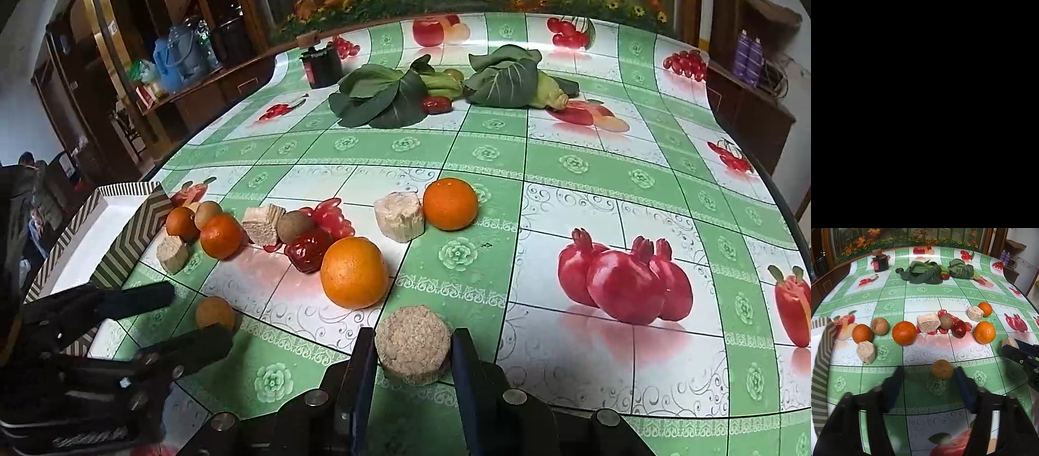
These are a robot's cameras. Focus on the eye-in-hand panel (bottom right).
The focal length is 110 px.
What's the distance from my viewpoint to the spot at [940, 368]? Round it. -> roughly 4 inches
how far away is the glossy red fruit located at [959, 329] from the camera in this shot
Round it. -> roughly 6 inches
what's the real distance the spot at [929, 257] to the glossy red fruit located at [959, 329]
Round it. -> roughly 16 inches
